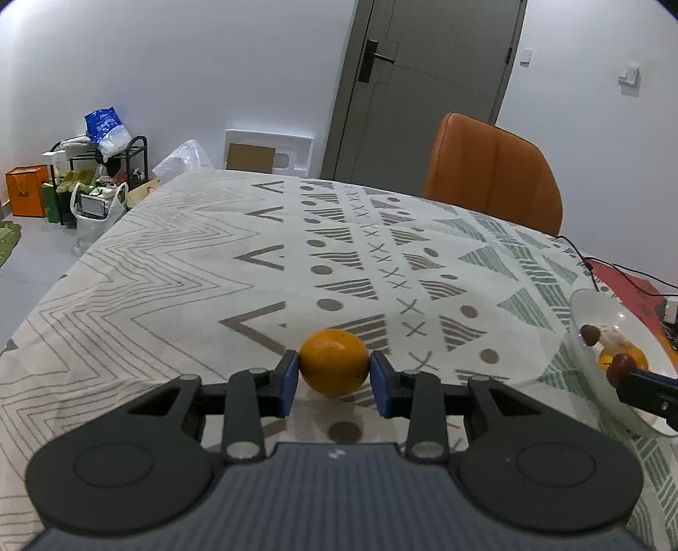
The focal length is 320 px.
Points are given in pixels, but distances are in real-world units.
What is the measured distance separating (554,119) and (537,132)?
0.13m

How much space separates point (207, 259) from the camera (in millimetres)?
245

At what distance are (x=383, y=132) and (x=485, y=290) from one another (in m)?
1.43

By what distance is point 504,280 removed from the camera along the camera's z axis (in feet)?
1.04

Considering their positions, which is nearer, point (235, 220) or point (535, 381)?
point (535, 381)

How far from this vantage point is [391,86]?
4.369 feet

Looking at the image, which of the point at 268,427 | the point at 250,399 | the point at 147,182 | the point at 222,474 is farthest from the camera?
the point at 147,182

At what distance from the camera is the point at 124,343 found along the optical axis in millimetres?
162

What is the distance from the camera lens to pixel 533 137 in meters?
1.15

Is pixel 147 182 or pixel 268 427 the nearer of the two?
pixel 268 427

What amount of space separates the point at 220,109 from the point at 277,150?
0.38 metres

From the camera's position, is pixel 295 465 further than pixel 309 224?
No

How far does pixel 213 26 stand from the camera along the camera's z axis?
1062mm

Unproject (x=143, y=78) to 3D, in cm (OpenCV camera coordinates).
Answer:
(-101.2, -107.4, 115.8)

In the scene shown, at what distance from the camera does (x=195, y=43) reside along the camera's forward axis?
1101 millimetres

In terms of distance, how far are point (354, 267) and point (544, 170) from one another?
0.77 metres

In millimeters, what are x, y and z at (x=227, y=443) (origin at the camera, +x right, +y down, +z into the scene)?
(-24, 36, 61)

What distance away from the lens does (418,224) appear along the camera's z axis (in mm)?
376

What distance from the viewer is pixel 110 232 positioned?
9.90 inches

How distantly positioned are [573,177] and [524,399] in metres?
1.31

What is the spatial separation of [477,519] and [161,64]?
183.9cm

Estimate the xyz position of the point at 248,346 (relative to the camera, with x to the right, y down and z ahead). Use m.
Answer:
(-0.053, 0.038, 0.184)

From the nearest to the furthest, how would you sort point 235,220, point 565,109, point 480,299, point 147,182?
point 480,299 → point 235,220 → point 565,109 → point 147,182
